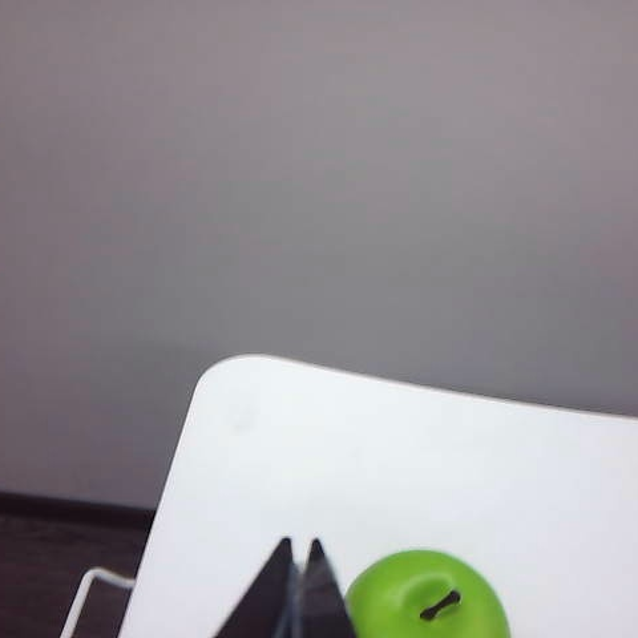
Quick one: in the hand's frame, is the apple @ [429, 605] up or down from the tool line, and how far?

The up/down move of the end effector in its own frame that lines it up with the apple @ [429, 605] is 0.159 meters down.

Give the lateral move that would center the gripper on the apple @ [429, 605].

0.040 meters right to line up with the apple @ [429, 605].

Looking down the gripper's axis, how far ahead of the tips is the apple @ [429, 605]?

About 0.108 meters along the axis.

